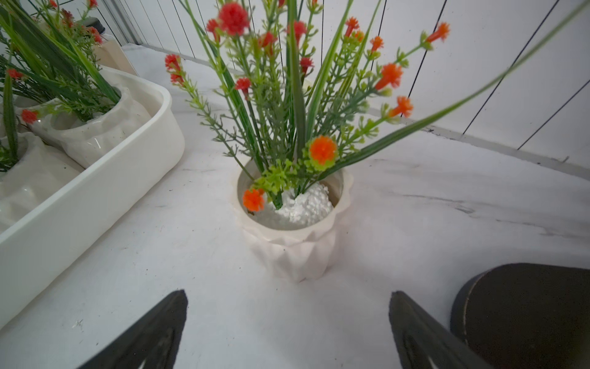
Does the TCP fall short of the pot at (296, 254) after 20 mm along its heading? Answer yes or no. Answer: Yes.
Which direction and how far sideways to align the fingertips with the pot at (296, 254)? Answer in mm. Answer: It's 5 mm right.
